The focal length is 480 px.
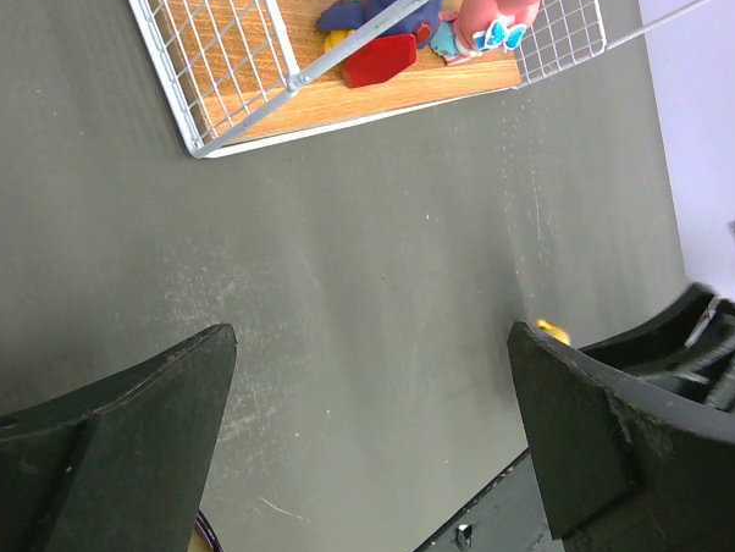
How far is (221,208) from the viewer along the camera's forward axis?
0.22 metres

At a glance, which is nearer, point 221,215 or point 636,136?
point 221,215

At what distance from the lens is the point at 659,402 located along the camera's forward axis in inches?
3.28

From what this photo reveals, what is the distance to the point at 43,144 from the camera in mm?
171

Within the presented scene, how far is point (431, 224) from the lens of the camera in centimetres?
31.8

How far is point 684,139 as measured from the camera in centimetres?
70.3

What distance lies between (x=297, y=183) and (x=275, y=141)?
0.02 m

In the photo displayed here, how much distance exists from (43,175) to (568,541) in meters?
0.20

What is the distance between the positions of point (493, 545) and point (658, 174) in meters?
0.57

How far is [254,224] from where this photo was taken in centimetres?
22.8

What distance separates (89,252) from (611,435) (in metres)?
0.18

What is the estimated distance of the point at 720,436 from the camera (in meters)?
0.06

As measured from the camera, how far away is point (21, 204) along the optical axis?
165 millimetres

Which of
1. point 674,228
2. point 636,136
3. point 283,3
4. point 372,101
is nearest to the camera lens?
point 283,3

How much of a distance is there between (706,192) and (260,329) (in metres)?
0.75

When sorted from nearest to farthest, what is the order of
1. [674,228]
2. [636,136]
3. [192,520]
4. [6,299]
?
[192,520]
[6,299]
[636,136]
[674,228]

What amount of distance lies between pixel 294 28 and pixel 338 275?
0.13 meters

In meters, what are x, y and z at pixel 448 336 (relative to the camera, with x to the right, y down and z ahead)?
(0.054, 0.040, 0.320)

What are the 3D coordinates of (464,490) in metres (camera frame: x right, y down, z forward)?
(0.065, 0.143, 0.318)

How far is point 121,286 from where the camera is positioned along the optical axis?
0.18m

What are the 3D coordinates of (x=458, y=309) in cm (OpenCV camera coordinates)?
(6.3, 2.3, 33.0)

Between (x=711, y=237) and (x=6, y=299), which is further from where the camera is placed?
(x=711, y=237)

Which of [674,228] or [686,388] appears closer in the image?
[686,388]
